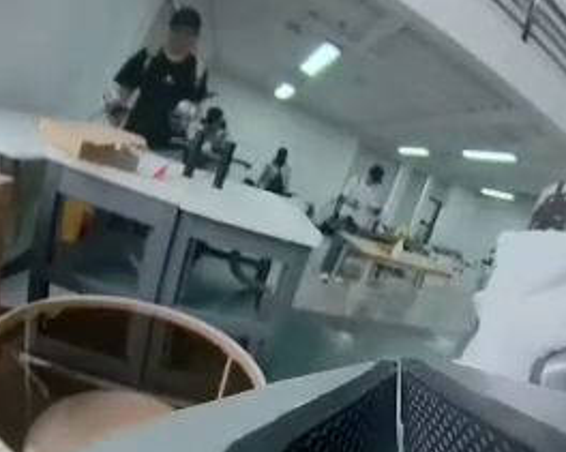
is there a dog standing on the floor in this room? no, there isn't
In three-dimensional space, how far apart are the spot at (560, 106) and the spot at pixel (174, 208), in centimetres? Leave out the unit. 366
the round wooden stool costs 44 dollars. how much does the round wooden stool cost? it costs 44 dollars.
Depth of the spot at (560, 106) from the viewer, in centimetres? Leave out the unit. 241
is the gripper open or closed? looks closed
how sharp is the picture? it's pretty blurry and soft, especially on the people in the background.
